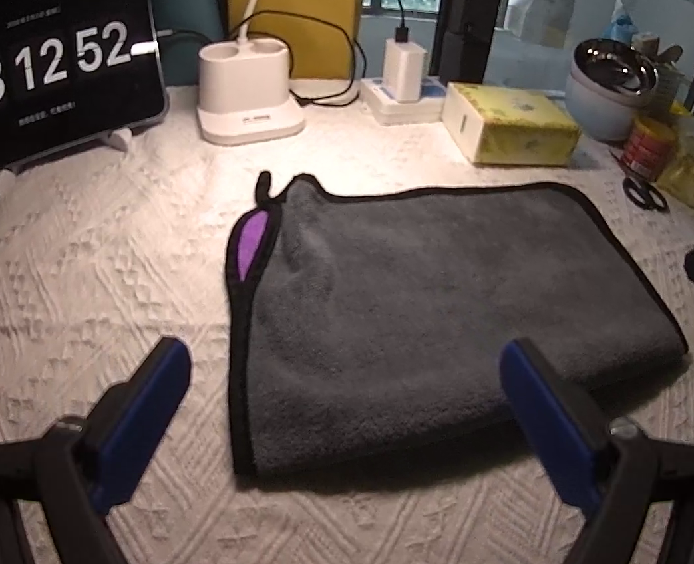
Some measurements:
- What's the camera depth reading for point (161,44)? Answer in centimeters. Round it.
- 35 cm.
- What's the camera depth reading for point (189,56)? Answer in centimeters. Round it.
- 38 cm.
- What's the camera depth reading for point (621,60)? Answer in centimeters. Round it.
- 38 cm.
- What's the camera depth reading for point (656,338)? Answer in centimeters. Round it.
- 21 cm.
